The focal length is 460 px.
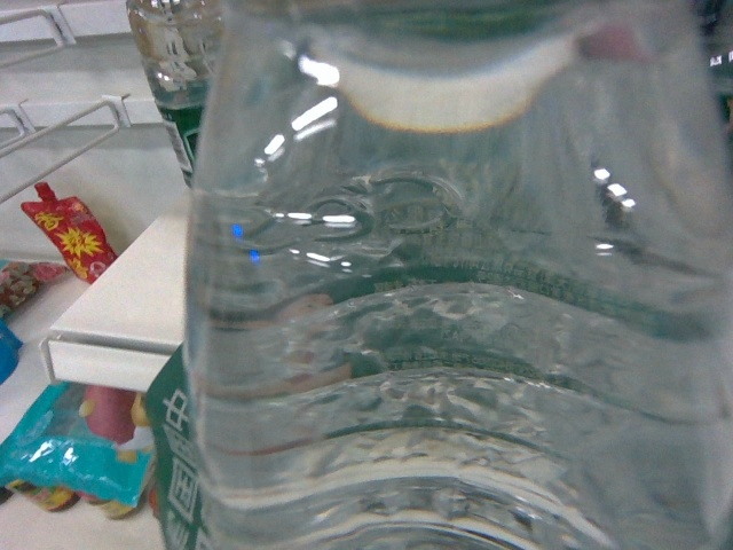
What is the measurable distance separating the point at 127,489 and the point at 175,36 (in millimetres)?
406

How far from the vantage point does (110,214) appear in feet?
2.309

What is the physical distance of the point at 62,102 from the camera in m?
0.560

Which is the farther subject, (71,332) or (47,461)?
(47,461)

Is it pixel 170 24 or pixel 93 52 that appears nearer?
pixel 170 24

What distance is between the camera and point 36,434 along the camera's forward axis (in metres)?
0.493

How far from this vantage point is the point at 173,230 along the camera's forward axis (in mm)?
383

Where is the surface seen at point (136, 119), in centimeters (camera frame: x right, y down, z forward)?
(-28.9, -20.1, 54.9)

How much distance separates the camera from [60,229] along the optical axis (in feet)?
2.218

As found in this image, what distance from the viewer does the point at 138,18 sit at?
0.239 metres

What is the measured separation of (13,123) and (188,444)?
667 mm

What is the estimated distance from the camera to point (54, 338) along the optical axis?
1.012 ft

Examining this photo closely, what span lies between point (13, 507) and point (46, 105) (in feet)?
1.556

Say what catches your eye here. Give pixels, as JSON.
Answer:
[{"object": "clear ribbed water bottle", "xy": [458, 345]}]

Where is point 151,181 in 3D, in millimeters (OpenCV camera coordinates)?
(-319, -149, 650)

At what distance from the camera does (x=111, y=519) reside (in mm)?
501

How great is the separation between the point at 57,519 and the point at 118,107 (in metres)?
0.473
